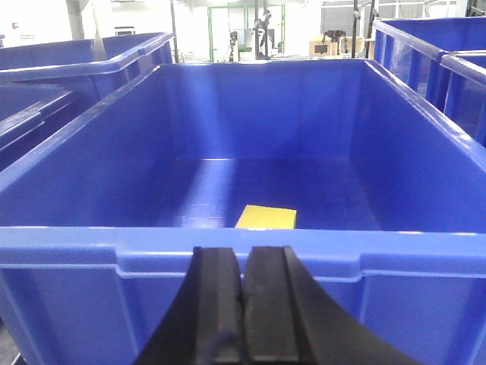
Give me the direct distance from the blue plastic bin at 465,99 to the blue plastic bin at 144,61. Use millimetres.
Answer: Close to 473 millimeters.
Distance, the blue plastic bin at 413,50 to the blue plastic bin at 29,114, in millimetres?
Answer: I'd say 619 millimeters.
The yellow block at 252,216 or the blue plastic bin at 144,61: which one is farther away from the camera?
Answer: The blue plastic bin.
